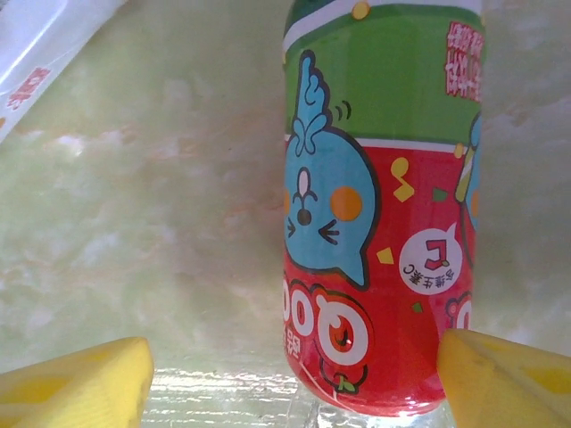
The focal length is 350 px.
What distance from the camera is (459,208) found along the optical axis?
0.092m

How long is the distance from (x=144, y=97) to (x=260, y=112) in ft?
0.189

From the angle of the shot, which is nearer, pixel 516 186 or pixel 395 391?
pixel 395 391

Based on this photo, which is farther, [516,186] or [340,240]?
[516,186]

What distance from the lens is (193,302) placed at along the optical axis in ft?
0.528

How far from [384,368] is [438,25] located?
0.089 metres

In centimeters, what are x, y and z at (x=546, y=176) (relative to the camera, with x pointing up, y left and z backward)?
(1.6, -10.7, -14.3)

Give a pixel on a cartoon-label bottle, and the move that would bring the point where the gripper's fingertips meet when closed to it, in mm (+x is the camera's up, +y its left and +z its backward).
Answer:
(375, 223), offset (34, -21, 3)

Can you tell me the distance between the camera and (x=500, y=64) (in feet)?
0.478

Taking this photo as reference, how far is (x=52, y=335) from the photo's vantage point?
0.557ft

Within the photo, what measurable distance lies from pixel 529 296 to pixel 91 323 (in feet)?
0.650

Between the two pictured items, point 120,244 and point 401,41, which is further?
point 120,244

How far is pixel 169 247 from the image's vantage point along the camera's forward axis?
0.534ft

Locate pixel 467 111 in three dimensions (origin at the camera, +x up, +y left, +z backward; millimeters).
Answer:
(27, -47, -90)

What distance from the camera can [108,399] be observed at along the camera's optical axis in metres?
0.074

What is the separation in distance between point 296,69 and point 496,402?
9.4 centimetres

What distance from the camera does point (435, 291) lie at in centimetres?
9.1

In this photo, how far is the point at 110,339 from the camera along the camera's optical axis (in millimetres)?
166
